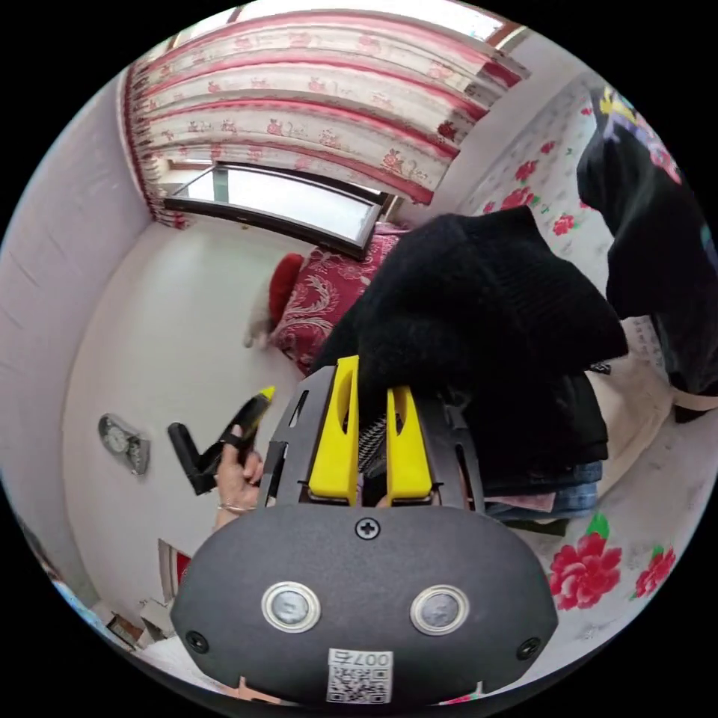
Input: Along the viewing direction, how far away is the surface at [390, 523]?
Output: About 1.8 inches.
